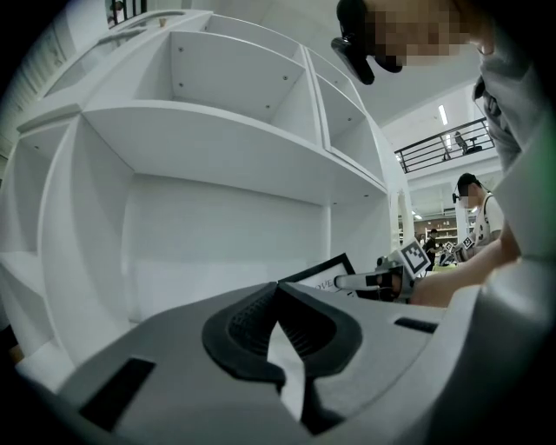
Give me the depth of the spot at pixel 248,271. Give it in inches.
The spot at pixel 248,271 sits about 15.2 in away.
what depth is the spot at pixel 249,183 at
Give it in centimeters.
I'd say 32.2 cm.
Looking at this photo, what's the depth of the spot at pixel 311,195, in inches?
About 16.1 in.
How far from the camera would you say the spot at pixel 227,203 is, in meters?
The depth is 0.365 m.
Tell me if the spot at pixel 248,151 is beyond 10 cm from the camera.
Yes.
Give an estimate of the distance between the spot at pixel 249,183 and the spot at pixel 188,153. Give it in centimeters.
About 15.9 cm, straight-line.
